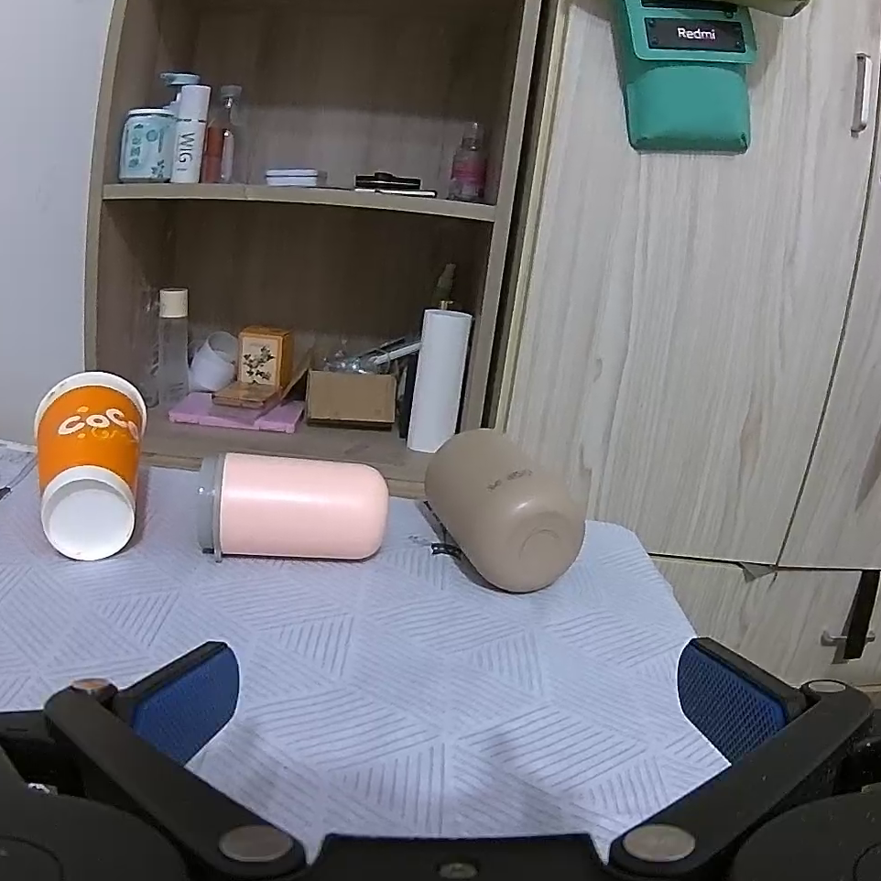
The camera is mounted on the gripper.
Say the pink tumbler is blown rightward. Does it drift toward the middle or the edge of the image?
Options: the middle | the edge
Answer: the middle
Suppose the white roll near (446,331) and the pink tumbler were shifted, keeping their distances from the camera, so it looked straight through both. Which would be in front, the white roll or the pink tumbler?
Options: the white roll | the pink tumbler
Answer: the pink tumbler
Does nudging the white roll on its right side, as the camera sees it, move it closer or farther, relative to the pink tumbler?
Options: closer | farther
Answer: closer
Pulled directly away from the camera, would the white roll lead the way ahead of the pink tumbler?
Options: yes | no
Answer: yes
